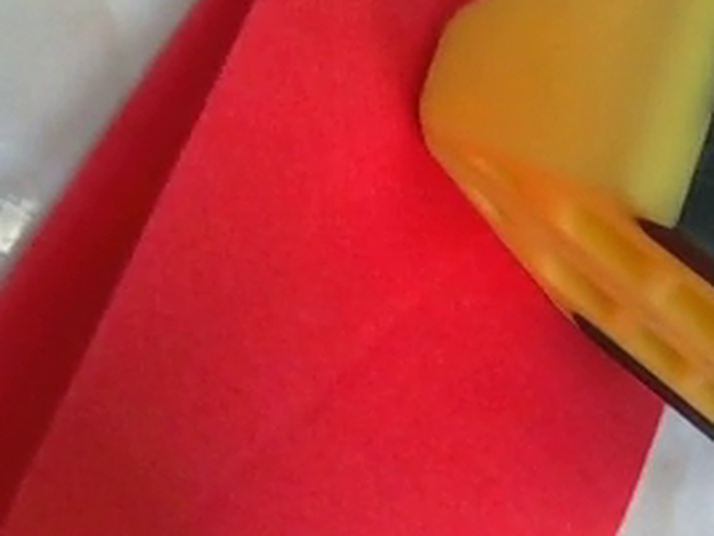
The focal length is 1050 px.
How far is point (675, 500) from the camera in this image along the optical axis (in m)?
0.165

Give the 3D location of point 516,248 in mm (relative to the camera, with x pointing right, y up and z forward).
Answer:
(20, 2, 130)

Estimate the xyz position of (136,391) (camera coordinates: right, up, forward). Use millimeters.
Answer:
(-21, -12, 100)

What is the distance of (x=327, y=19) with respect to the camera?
11.5 centimetres

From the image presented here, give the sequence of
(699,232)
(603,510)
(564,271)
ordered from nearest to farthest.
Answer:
(699,232) → (564,271) → (603,510)

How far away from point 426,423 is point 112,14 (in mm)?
59

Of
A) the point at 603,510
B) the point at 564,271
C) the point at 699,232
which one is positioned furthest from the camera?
the point at 603,510

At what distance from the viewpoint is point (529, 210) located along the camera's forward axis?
0.367 ft

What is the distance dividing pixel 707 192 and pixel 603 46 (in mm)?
18

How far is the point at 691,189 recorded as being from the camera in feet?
0.283

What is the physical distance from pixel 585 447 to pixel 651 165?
7.0cm

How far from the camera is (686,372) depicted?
118mm

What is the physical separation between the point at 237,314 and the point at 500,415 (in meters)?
0.044

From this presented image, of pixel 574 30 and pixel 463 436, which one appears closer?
pixel 574 30

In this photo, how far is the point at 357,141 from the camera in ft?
0.387

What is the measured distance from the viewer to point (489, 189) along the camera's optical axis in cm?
11.7

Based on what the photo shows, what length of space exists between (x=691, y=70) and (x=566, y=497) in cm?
7.5

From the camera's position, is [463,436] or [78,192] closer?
[78,192]

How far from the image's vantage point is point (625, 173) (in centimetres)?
8.9

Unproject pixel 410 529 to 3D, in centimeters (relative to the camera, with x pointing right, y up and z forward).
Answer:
(0.6, -3.2, 12.5)

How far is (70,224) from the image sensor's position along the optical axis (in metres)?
0.096
